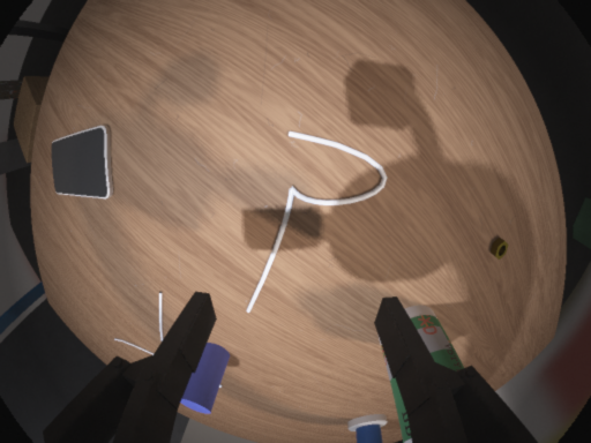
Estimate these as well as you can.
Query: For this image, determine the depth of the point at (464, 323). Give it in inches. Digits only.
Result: 7.6
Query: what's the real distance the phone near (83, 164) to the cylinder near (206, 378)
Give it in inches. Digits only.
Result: 10.6
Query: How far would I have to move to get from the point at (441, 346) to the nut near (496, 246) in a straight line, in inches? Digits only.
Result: 4.5
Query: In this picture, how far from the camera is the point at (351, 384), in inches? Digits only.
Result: 9.6
